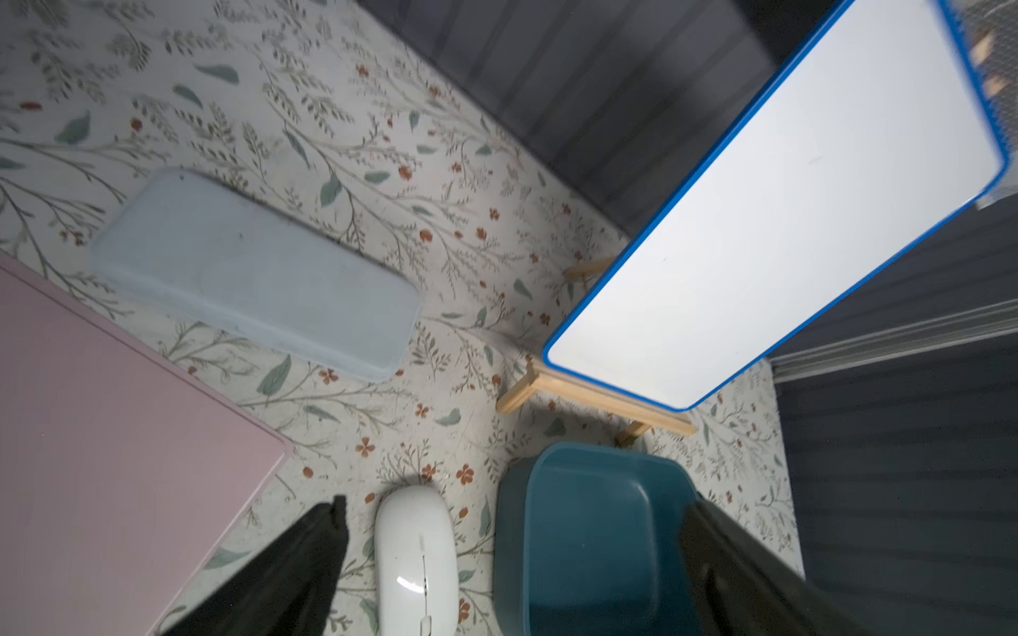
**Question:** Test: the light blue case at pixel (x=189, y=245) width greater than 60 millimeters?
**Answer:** yes

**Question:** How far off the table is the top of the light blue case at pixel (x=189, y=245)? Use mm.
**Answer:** Its top is 31 millimeters up.

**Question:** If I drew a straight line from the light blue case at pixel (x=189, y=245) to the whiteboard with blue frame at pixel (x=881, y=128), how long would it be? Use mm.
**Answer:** I get 448 millimeters.

